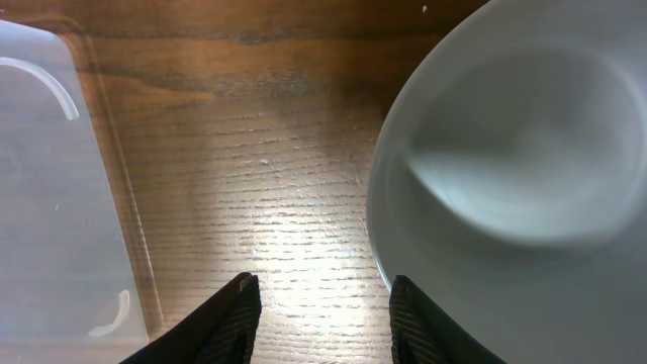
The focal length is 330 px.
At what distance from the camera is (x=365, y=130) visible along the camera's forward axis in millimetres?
134

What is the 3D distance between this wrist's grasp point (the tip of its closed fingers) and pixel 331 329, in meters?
0.081

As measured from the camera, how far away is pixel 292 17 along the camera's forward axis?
0.410 feet

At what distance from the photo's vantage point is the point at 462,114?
0.127 meters

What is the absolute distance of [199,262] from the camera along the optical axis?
0.532 ft

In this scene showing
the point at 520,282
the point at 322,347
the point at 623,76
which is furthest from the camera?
the point at 322,347

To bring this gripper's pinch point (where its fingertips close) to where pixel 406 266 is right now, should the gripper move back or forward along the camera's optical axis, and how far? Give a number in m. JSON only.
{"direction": "forward", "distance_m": 0.044}

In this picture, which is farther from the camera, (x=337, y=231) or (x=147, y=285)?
(x=147, y=285)

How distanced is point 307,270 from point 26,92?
151 mm

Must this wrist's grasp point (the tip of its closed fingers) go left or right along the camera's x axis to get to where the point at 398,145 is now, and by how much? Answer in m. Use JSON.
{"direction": "right", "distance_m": 0.032}

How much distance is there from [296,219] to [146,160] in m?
0.074

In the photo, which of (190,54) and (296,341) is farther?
(296,341)

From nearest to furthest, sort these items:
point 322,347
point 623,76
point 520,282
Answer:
point 623,76 → point 520,282 → point 322,347

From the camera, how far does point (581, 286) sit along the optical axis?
0.131m

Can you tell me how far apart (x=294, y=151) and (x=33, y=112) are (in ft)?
0.398

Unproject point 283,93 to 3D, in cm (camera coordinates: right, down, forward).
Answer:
(-1.5, -3.6, 13.4)

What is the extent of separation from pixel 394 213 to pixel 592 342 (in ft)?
0.273

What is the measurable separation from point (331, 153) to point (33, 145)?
0.140 meters

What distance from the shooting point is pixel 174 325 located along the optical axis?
17.6cm

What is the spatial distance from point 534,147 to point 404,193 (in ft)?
0.173

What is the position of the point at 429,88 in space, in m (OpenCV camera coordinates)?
(0.042, -0.035, 0.125)

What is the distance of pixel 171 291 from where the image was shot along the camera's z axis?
0.170m

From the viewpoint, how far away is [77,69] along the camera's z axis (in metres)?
0.141

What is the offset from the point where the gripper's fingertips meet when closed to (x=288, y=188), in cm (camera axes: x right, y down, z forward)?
(-1.4, -3.1, 5.1)

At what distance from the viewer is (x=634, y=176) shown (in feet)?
0.407

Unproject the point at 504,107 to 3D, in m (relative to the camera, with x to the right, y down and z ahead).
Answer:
(0.070, -0.028, 0.124)

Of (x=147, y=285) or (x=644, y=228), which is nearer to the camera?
(x=644, y=228)
